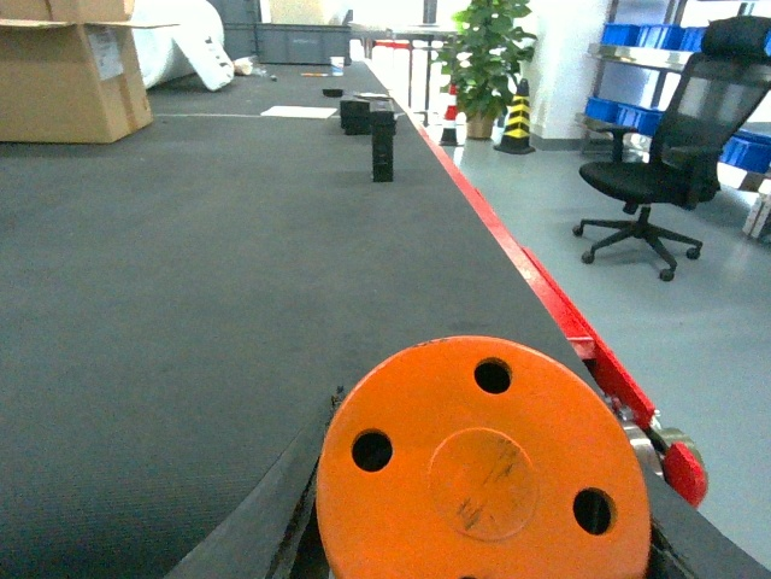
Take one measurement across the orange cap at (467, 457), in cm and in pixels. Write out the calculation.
True size ~ 4.3 cm
Edge pixels: (321, 457), (636, 457)
Size in the image = 636 - 321 = 315 px
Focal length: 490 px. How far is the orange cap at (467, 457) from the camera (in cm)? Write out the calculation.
Distance = focal length * true size / size in the image = 490 * 4.3 / 315 = 6.7 cm
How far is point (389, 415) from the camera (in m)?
0.068
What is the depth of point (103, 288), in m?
0.565
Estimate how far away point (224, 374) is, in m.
0.442
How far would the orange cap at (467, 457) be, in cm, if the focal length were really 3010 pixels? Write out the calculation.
Distance = focal length * true size / size in the image = 3010 * 4.3 / 315 = 41.1 cm
